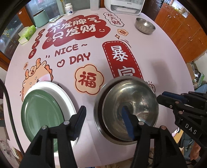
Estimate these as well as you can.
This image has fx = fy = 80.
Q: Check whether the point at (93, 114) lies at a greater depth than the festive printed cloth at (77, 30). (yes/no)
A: No
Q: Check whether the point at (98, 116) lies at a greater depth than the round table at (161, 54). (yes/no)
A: No
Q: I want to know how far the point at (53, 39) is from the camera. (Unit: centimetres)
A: 26.4 centimetres
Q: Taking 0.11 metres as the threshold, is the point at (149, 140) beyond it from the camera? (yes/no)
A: No
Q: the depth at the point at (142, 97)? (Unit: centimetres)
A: 15.2 centimetres
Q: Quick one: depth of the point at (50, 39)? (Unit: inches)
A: 10.5 inches
